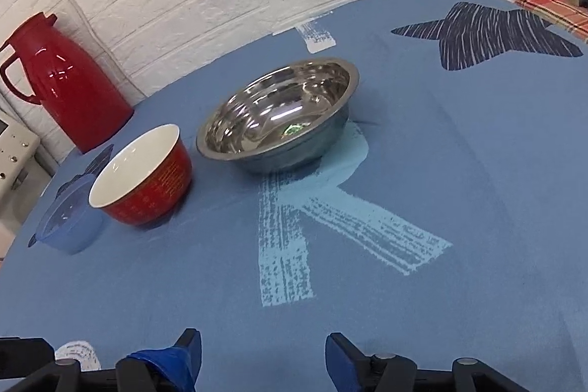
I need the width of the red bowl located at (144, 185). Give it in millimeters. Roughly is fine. 92
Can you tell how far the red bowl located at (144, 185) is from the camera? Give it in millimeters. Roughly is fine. 296
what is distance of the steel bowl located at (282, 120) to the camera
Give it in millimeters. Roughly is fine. 332
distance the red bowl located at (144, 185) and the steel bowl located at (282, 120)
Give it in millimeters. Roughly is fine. 137
